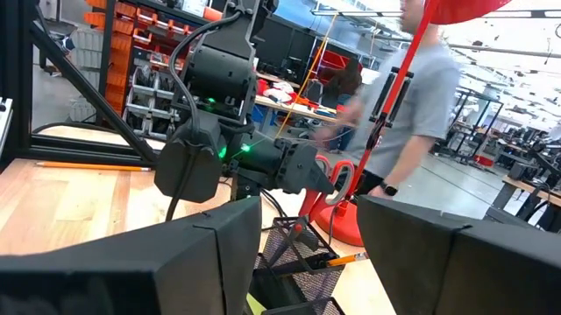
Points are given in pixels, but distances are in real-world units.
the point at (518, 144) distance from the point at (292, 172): 20.8 feet.
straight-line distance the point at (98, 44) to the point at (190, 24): 2.5 feet.
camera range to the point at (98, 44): 6.9 feet.
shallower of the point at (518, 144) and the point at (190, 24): The point at (190, 24).
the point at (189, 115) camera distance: 0.9 feet.
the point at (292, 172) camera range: 1.0 feet.
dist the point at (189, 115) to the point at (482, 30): 20.7 feet.
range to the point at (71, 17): 8.5 feet.
